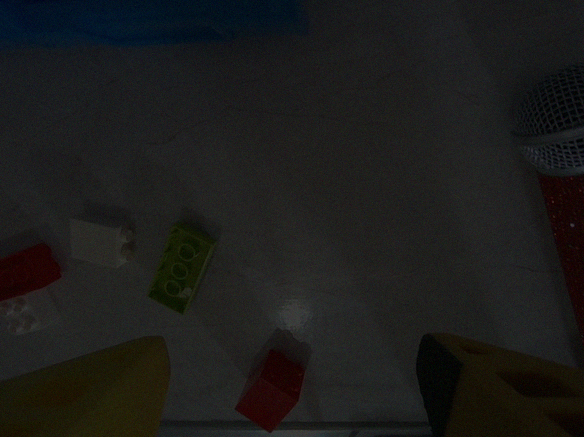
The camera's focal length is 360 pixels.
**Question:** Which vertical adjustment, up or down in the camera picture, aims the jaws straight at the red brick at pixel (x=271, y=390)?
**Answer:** Down, toward the red brick at pixel (x=271, y=390).

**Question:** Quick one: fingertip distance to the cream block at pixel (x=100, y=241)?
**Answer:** approx 21.3 cm

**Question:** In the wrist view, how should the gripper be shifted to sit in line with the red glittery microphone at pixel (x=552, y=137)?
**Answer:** Translate 11.7 cm right and 3.6 cm up.

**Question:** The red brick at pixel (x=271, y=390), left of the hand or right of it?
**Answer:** Left, no doubt.

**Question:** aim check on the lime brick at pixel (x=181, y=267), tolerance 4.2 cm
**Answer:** No.

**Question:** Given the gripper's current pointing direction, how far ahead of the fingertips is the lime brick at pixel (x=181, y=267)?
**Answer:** The lime brick at pixel (x=181, y=267): 14.7 cm.

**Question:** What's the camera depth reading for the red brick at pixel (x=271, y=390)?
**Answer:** That's 24.4 cm.

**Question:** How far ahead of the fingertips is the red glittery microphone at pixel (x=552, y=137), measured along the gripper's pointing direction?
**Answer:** About 9.2 cm along the axis.

